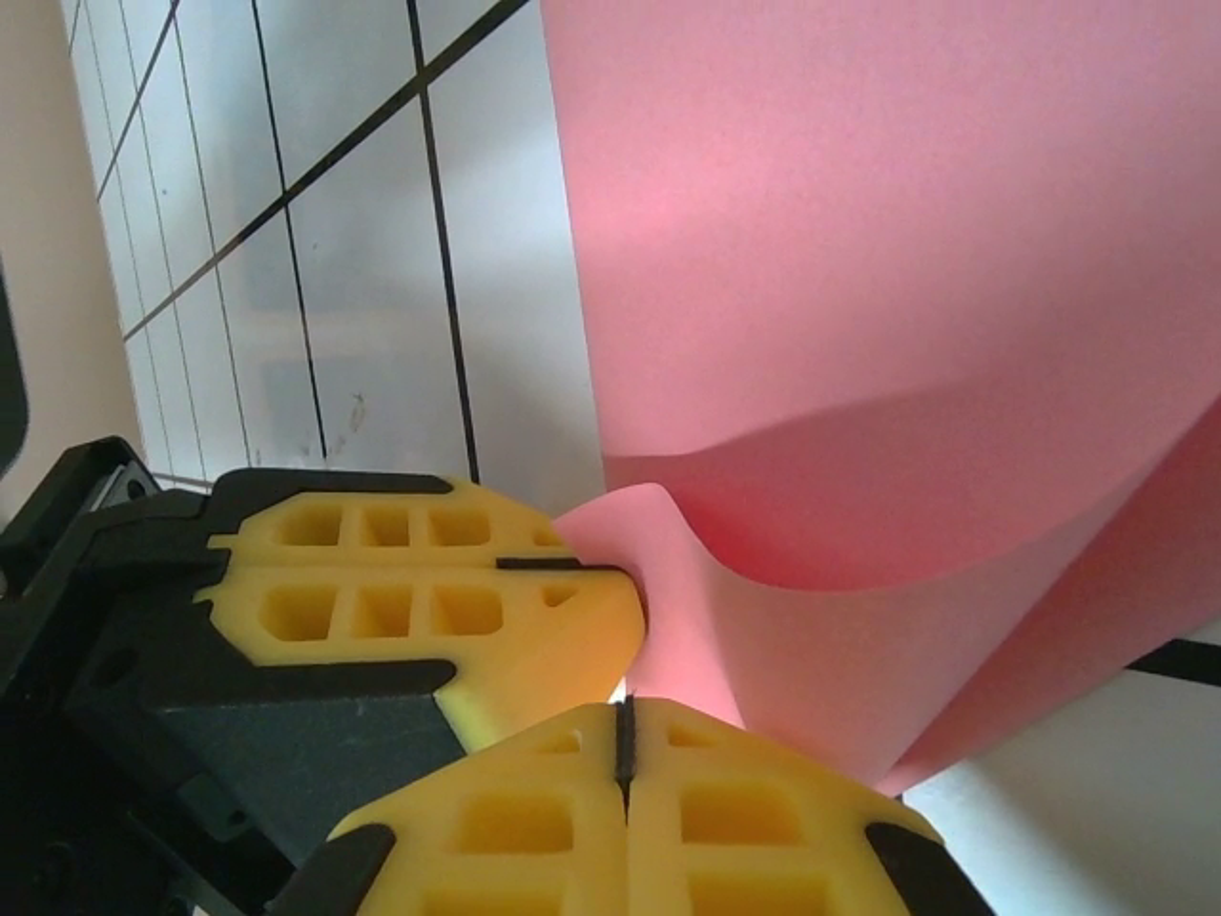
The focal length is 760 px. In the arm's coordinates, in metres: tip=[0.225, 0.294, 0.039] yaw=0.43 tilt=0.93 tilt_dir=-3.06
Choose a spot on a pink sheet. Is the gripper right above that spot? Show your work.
Pink sheet: pixel (901, 243)
Where the gripper would land: (771, 678)
Gap right in the image ≈ 0.018 m
Gap up in the image ≈ 0.059 m
Image right, in the arm's axes = (cos(yaw), sin(yaw)) = (cos(0.43), sin(0.43)) = (0.909, 0.417)
Image up, in the arm's axes = (-sin(yaw), cos(yaw)) = (-0.417, 0.909)
Move = gap right × image right + gap up × image up = 0.018 × (0.909, 0.417) + 0.059 × (-0.417, 0.909) = (-0.008, 0.061) m
Target = tip + move = (0.225, 0.294) + (-0.008, 0.061) = (0.217, 0.355) m
Distance to move = √((-0.008)² + 0.061²) = 0.062 m
Lined up (within 0.02 m)? 0.062 ≥ 0.02, so no
